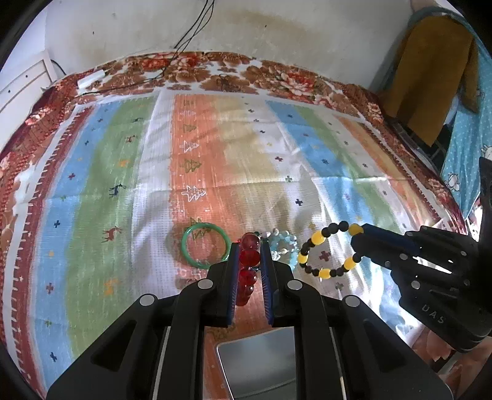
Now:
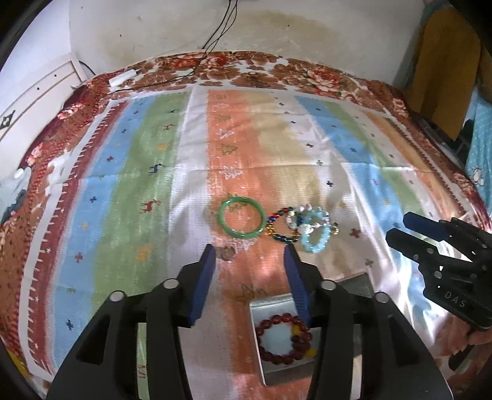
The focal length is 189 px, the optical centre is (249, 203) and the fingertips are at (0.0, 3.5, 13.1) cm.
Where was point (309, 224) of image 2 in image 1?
[276, 251]
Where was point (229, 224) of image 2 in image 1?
[193, 253]
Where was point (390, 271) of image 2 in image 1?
[361, 292]
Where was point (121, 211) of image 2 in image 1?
[84, 239]
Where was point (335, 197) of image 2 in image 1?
[304, 217]
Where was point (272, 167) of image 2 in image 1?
[238, 186]
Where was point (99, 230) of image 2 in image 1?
[65, 260]
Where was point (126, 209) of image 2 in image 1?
[89, 237]
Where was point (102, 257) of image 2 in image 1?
[71, 290]
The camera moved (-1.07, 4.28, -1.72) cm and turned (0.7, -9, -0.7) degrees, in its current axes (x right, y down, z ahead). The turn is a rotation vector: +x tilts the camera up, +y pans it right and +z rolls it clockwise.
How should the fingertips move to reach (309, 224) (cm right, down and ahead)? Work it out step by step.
In image 1: (276, 251)
Lens distortion: small
Corrected for the turn = (276, 251) rotated by (-0.7, 9, 0.7) degrees = (307, 256)
Parallax in y = 256 − 224 = 32 px
Pixels from centre = 256 − 203 = 53 px
Depth = (focal length × move down − pixels from centre × move ahead) ÷ parallax = (189 × 4.28 − 53 × (-1.72)) ÷ 32 = (808.92 − (-91.16)) ÷ 32 = 900.08 ÷ 32 = 28.1 cm
Right of the camera ≈ 9.3 cm
Down from the camera ≈ 3.3 cm
From the fingertips = (right, down, depth) − fingertips = (9.3, 3.3, 28.1) − (0.0, 3.5, 13.1) = (9.3, -0.2, 15.0) cm
Between the fingers? no
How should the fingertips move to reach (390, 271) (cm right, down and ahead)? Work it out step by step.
In image 1: (361, 292)
Lens distortion: too large to triangulate
Estimated depth ≈ 23.2 cm
Right of the camera ≈ 23.3 cm
Down from the camera ≈ 11.3 cm
From the fingertips = (right, down, depth) − fingertips = (23.3, 11.3, 23.2) − (0.0, 3.5, 13.1) = (23.3, 7.8, 10.1) cm
Between the fingers? no
